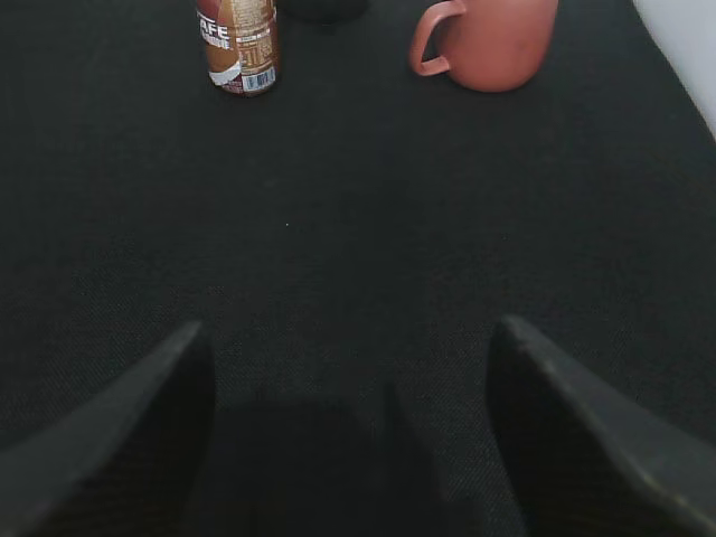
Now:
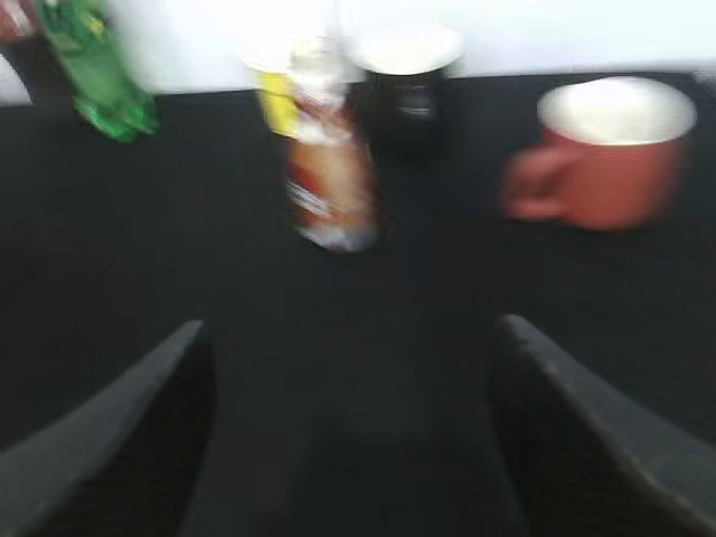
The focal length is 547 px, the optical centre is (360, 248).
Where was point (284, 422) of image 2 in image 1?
[175, 208]
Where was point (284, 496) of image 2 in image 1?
[171, 258]
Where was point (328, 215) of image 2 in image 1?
[227, 42]
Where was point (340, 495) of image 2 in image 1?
[223, 257]
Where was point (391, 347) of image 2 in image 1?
[278, 157]
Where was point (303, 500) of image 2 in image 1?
[189, 261]
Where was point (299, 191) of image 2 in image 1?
[200, 15]
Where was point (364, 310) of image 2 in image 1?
[256, 130]
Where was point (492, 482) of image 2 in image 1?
[354, 248]
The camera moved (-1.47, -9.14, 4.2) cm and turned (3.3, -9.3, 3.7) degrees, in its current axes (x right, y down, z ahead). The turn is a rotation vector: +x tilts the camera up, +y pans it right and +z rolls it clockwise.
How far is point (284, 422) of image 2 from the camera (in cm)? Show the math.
In image 1: (175, 208)
Lens distortion: small
With the camera's turn undone = (175, 208) rotated by (-3.3, 9.3, -3.7) degrees = (269, 249)
Parallax in y = 249 − 422 = -173 px
Pixels from centre = 249 − 248 = 1 px
Depth = (focal length × move down − pixels from centre × move ahead) / parallax = (547 × (-9.14) − 1 × 4.2) / (-173) = (-4999.58 − 4.2) / (-173) = -5003.78 / (-173) = 28.9 cm
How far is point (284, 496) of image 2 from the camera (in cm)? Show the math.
In image 1: (171, 258)
Lens distortion: small
With the camera's turn undone = (171, 258) rotated by (-3.3, 9.3, -3.7) degrees = (267, 298)
Parallax in y = 298 − 496 = -198 px
Pixels from centre = 298 − 248 = 50 px
Depth = (focal length × move down − pixels from centre × move ahead) / parallax = (547 × (-9.14) − 50 × 4.2) / (-198) = (-4999.58 − 210) / (-198) = -5209.58 / (-198) = 26.3 cm
